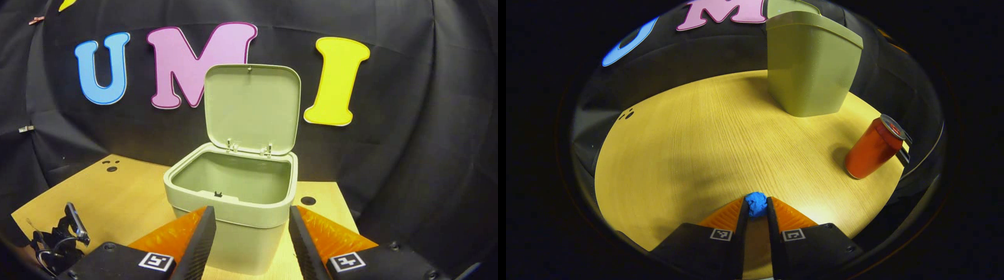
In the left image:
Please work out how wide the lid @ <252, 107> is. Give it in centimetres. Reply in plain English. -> 20.0 cm or so.
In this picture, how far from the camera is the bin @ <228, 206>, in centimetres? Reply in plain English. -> About 23.0 cm from the camera.
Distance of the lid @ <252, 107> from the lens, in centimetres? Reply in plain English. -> Estimated at 37.8 cm.
